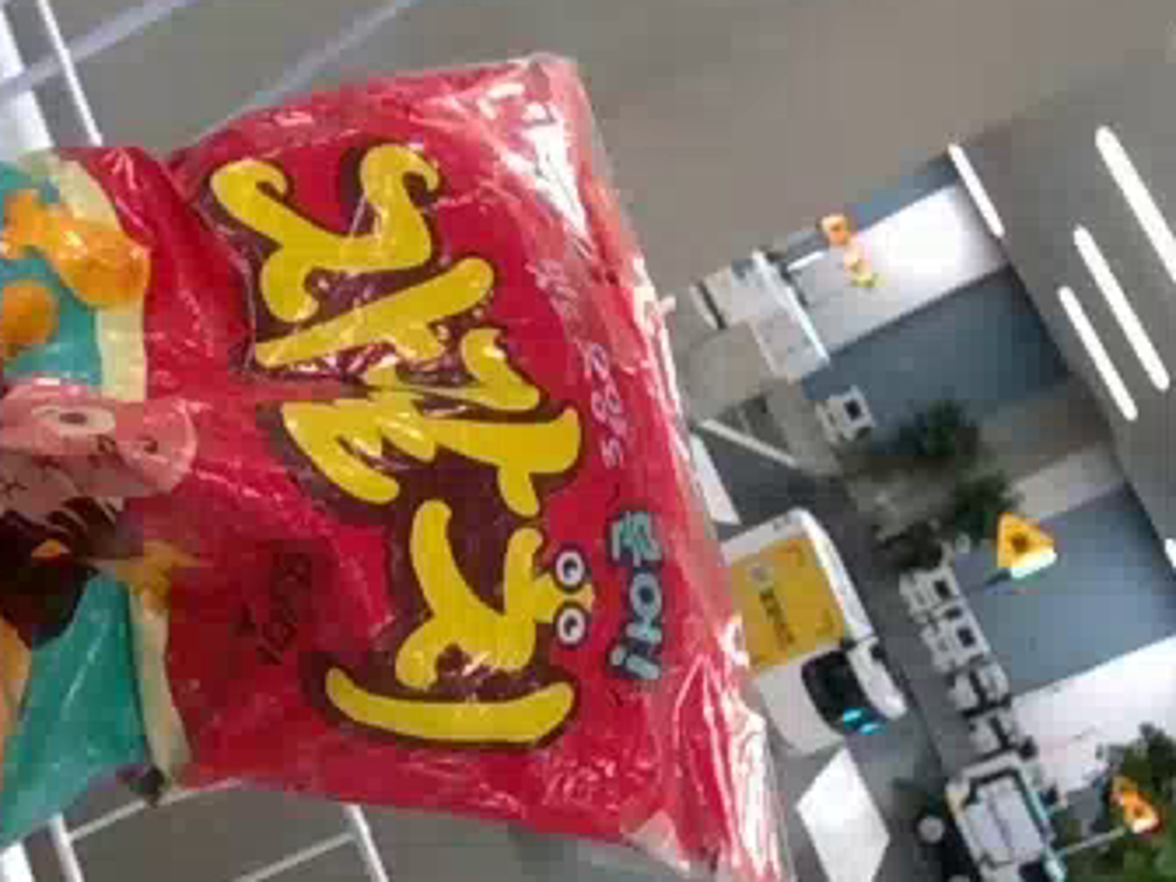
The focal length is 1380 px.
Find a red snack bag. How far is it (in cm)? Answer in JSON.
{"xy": [407, 540], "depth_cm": 20.9}
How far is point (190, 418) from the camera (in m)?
0.200
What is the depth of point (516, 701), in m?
0.220
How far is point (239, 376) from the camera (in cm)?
22.3
